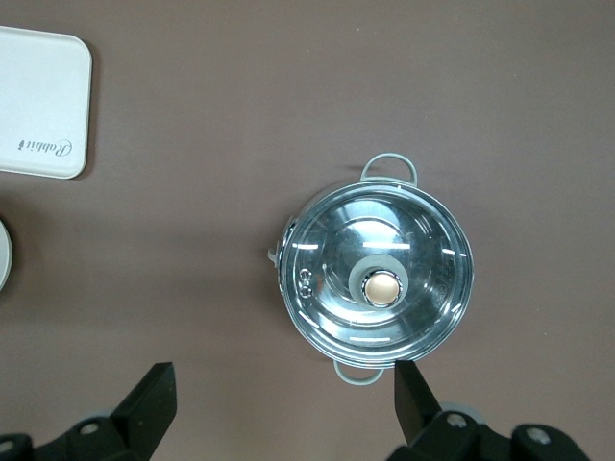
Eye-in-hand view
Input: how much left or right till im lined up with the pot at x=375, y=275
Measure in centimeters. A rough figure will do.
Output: 9 to the right
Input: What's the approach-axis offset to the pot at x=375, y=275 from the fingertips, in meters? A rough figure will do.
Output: 0.26
